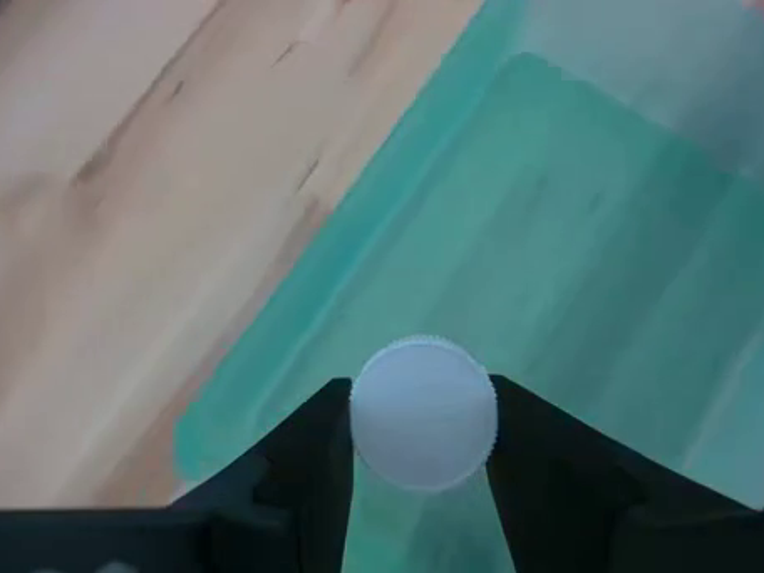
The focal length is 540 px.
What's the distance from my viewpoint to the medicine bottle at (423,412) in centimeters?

9.1 centimetres

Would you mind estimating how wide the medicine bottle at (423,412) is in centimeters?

2.4 centimetres

